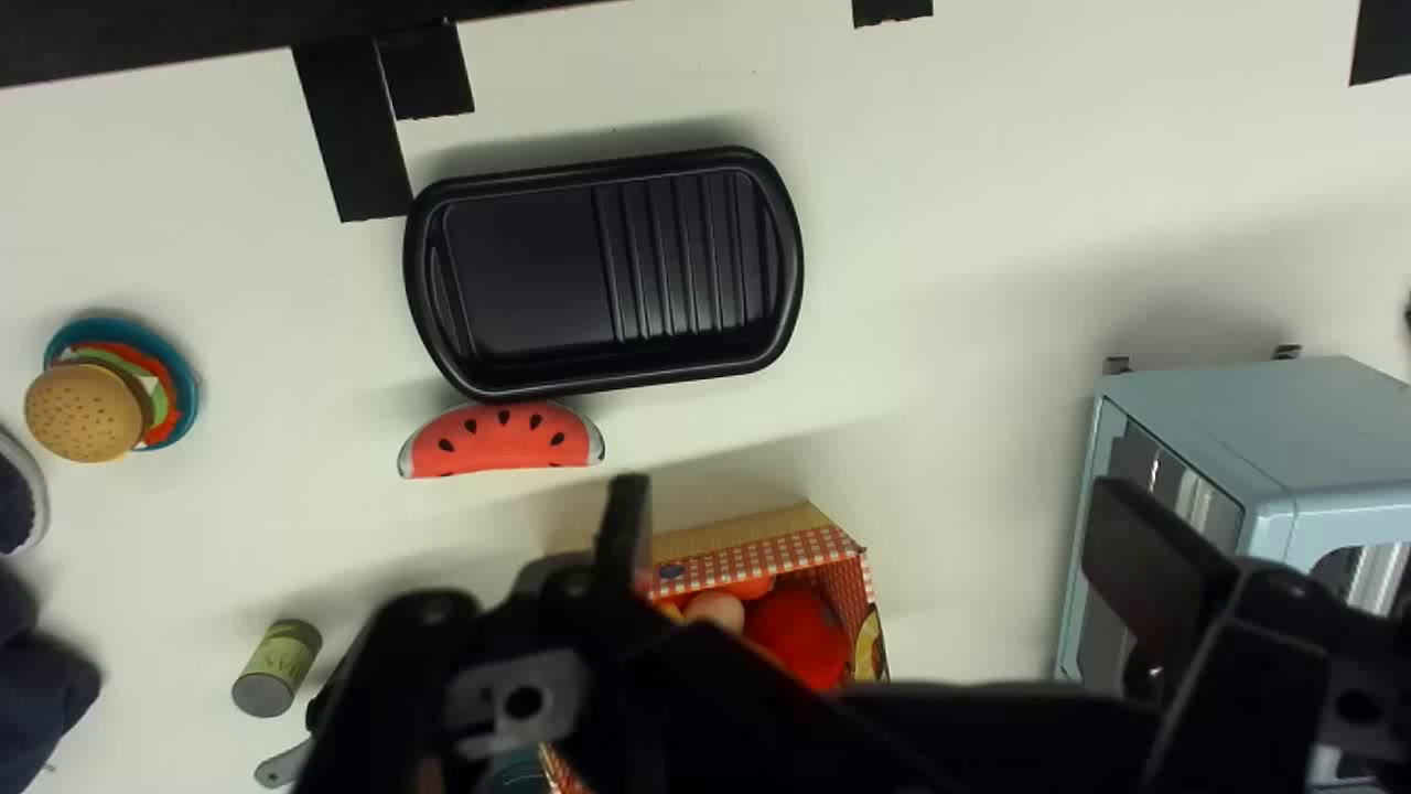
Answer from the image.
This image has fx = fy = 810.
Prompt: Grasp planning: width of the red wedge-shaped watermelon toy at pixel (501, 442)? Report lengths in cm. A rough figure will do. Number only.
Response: 4

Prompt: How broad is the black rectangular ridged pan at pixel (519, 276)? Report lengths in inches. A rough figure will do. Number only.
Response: 6

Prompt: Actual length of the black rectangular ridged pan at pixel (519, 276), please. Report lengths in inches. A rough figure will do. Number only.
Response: 10

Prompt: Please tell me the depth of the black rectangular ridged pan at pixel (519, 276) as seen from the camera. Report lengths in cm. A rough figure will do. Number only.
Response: 55

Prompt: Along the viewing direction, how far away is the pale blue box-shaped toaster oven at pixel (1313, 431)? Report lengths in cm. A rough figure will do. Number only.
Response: 51

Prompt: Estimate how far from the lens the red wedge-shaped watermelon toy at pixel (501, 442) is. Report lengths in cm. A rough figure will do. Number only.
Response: 54

